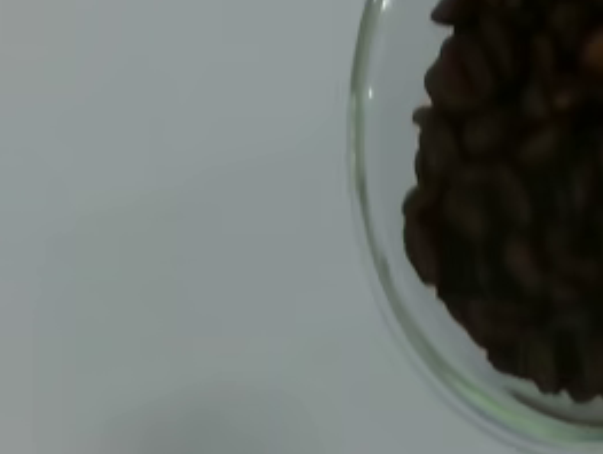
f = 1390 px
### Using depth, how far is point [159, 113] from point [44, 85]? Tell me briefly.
The 3D distance between point [159, 113] and point [44, 85] comes to 6.9 centimetres.

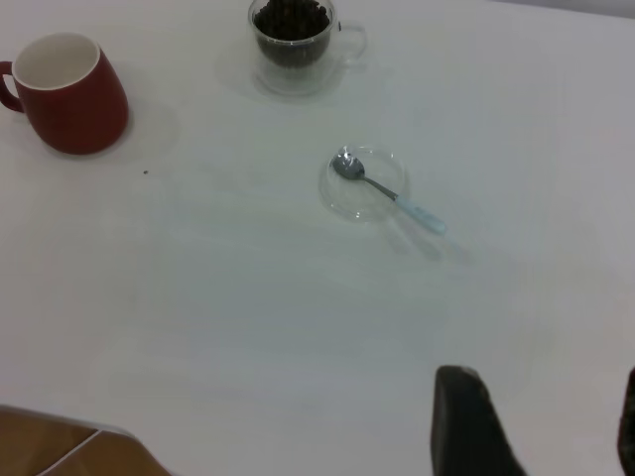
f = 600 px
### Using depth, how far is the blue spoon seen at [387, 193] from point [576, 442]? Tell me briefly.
The 3D distance between the blue spoon seen at [387, 193] and point [576, 442] comes to 25.8 centimetres.

